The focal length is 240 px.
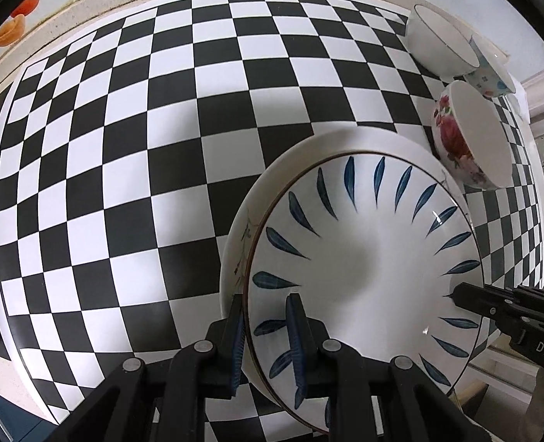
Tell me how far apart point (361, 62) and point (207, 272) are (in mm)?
246

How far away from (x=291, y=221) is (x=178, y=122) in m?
0.119

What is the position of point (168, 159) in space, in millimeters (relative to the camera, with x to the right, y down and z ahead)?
(-75, -46, 159)

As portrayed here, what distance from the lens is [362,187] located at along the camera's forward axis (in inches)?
5.62

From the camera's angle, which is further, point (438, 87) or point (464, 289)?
point (438, 87)

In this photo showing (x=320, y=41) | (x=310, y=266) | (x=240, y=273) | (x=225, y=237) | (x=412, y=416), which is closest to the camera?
(x=412, y=416)

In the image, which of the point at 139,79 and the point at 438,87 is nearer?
the point at 139,79

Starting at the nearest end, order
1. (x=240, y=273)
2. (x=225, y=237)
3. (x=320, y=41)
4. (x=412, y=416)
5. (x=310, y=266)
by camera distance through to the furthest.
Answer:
(x=412, y=416) < (x=240, y=273) < (x=310, y=266) < (x=225, y=237) < (x=320, y=41)

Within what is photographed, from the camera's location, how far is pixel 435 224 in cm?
14.5

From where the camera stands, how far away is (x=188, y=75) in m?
0.168

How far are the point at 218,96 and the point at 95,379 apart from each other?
0.873ft

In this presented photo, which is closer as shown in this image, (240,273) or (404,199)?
(240,273)

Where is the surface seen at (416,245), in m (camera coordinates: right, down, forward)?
(0.106, 0.016, 0.150)

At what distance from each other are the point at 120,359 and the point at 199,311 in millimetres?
86

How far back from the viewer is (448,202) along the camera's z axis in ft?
0.452

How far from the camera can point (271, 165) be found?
123 millimetres

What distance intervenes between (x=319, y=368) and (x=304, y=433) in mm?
162

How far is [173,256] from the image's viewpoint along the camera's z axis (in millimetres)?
152

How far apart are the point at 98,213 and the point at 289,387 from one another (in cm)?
17.9

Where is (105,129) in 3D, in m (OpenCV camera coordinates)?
(-0.140, -0.082, 0.155)

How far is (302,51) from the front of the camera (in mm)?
185

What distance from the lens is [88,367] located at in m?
0.129

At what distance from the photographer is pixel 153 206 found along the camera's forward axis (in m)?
0.154
